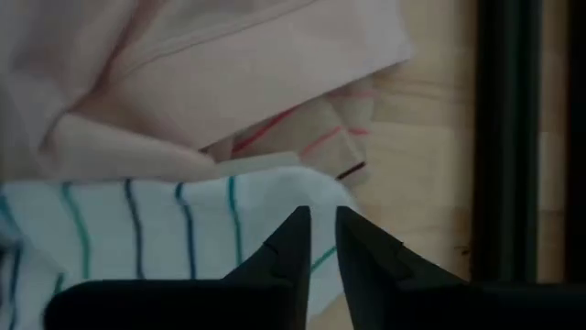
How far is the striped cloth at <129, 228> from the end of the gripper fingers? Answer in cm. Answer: About 8.3 centimeters
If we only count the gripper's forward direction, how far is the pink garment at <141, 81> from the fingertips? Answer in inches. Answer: About 0.9 inches
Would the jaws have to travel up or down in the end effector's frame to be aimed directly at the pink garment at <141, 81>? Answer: Up
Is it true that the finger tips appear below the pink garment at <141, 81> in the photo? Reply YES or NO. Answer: YES
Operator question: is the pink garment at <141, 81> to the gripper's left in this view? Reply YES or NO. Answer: YES
